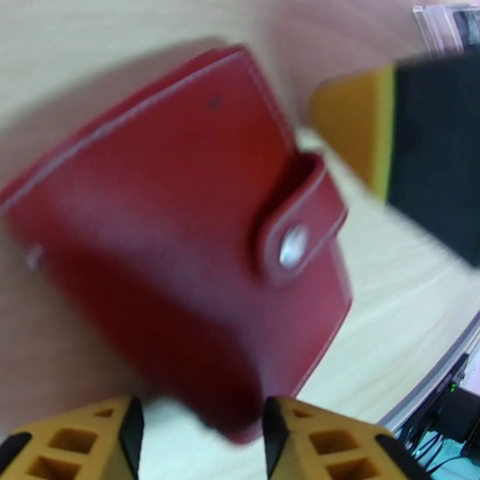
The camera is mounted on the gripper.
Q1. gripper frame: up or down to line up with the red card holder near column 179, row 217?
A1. up

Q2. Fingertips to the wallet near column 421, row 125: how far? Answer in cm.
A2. 9.5

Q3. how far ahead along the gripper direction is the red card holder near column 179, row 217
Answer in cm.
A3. 1.0

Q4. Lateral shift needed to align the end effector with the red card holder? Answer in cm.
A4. left: 0.6

